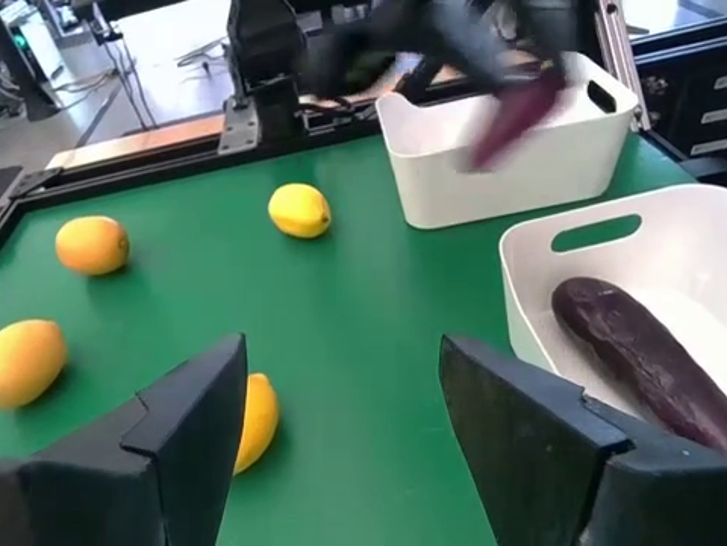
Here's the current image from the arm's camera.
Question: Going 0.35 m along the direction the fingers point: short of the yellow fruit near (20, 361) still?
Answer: nope

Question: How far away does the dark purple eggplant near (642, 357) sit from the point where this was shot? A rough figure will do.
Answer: Maybe 0.27 m.

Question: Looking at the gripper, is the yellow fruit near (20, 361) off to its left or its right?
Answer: Left, that's it.

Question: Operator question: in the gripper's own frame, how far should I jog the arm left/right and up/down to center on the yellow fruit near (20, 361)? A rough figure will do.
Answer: The alignment correction needed for the yellow fruit near (20, 361) in the gripper frame is 0.23 m left and 0.13 m down.

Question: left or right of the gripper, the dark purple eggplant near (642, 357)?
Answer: Right!

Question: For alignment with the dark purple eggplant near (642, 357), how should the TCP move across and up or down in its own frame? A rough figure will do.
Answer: It's 0.18 m right and 0.08 m down in the gripper's frame.

